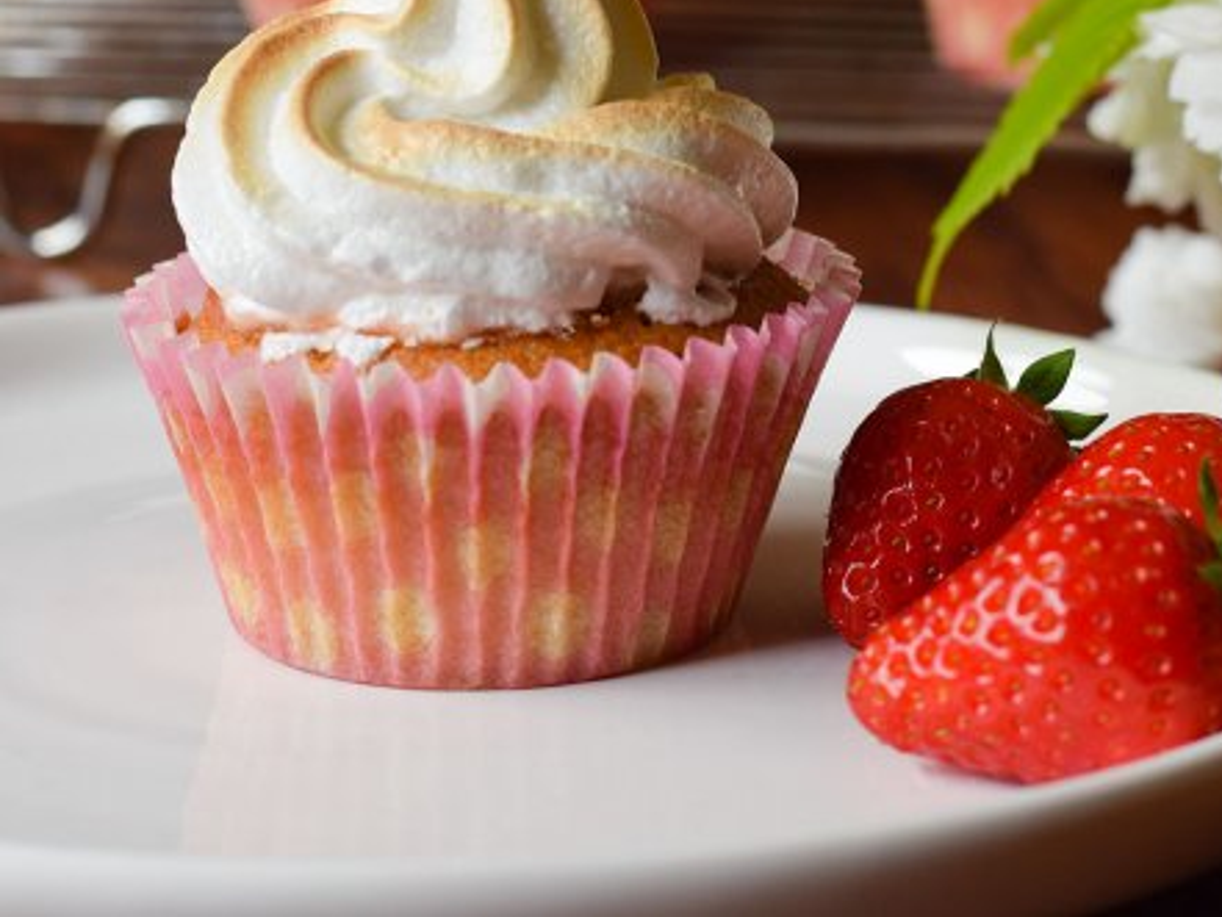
whats closer to the camera the pink patterned paper liner at pixel <483, 494> or the green leaf at pixel <1101, 31>
a. the green leaf
b. the pink patterned paper liner
=> b
How far is the strawberry at pixel <1059, 646> from where the picture was taken?
a. 244 millimetres
b. 137 millimetres
c. 770 millimetres
d. 433 millimetres
=> d
Distance from the toasted meringue swirl at pixel <472, 131> to the strawberry at pixel <1059, 646>?
a. 133 millimetres
b. 85 millimetres
=> b
what is distance of the toasted meringue swirl at pixel <472, 131> to the camera
a. 855 millimetres
b. 480 millimetres
=> b
